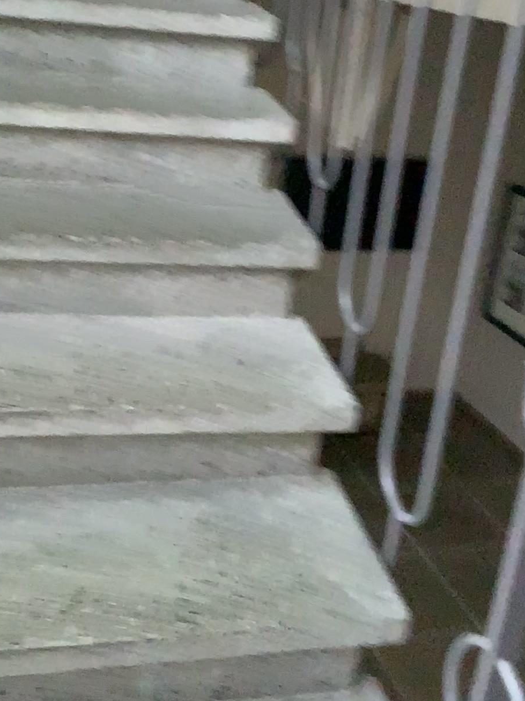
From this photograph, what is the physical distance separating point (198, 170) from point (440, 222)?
72 cm

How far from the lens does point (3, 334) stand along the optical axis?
1.54m

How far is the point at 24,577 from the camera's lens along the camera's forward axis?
4.15ft

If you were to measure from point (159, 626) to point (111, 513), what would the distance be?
0.80 ft

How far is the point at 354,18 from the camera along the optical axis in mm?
4082

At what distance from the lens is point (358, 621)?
130cm

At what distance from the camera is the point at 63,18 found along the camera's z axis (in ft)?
6.42

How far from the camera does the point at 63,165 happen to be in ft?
5.91

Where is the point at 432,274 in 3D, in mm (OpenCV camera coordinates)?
(248, -112, 1359)

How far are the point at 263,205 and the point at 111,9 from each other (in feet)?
2.03

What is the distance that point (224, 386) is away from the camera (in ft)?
4.90

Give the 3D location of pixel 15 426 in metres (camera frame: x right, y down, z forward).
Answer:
(-0.36, 0.11, 1.36)

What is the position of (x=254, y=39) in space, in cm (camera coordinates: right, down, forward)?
(-2, -73, 214)

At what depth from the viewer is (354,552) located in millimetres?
1413

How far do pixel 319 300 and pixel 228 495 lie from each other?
0.41 metres

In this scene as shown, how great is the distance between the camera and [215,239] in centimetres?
170

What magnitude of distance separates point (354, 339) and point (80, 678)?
65cm

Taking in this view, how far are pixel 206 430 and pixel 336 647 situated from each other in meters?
0.36
